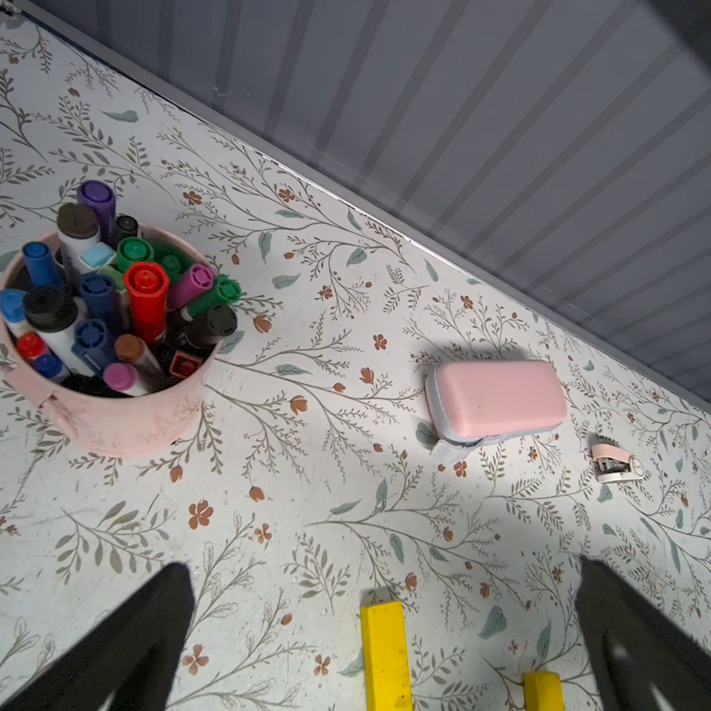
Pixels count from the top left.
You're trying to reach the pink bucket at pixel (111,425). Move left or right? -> Confirmed: left.
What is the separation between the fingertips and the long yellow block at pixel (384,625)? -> Approximately 231 millimetres.
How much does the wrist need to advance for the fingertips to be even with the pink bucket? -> It's 100 millimetres.
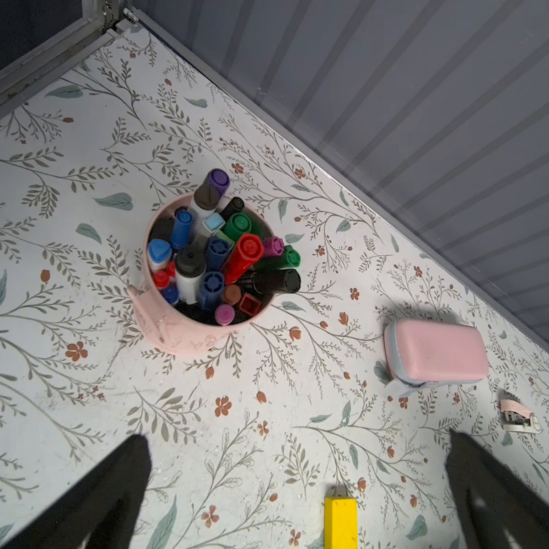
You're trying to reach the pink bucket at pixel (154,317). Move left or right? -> Confirmed: left.
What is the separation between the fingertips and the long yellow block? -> Approximately 253 millimetres.
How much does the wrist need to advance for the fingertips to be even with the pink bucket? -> It's 98 millimetres.
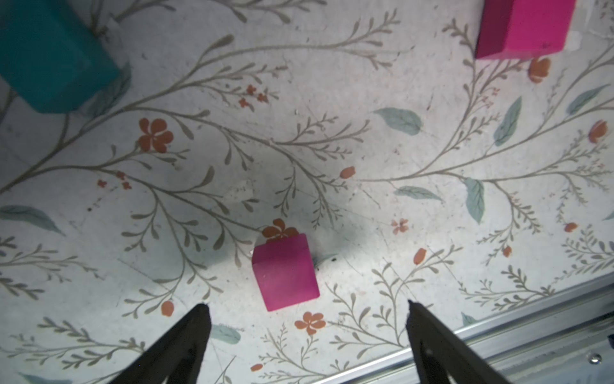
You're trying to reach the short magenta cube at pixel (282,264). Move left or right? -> Confirmed: left.
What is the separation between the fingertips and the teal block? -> Approximately 127 millimetres.
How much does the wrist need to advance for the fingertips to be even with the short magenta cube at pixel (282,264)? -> It's 17 millimetres.
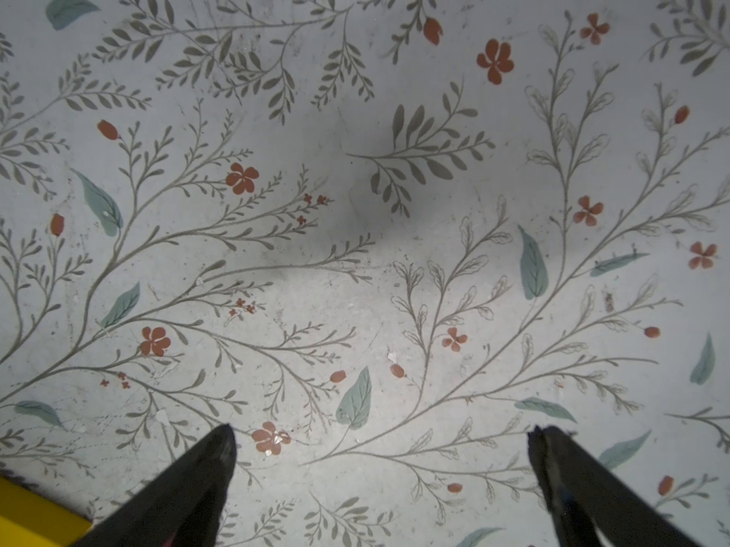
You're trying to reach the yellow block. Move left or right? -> Confirmed: left.
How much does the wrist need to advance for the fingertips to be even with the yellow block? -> It's 22 millimetres.
